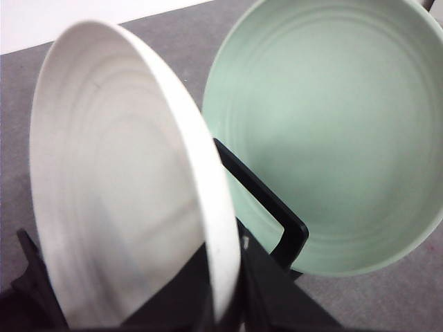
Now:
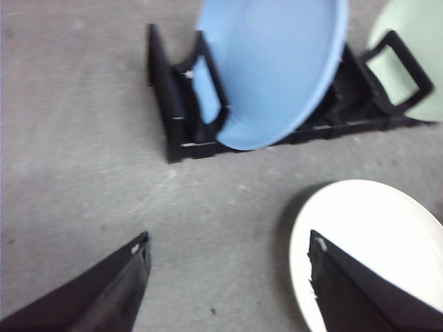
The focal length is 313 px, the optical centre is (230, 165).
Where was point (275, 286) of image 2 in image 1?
out of view
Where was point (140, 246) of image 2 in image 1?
on the gripper
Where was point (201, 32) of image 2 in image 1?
out of view
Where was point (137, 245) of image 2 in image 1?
on the gripper
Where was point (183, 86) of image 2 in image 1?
out of view
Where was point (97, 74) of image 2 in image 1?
out of view
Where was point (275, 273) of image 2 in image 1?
out of view
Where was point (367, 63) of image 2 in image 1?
hidden
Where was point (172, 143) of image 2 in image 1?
out of view
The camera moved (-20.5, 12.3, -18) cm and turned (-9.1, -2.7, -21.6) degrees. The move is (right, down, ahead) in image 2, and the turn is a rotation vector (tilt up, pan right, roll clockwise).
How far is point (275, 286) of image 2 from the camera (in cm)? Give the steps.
In image 1: out of view, so can't triangulate
Depth: about 30.6 cm
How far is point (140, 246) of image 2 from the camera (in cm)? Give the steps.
In image 1: it moves with the camera, so can't triangulate
Depth: about 11.1 cm
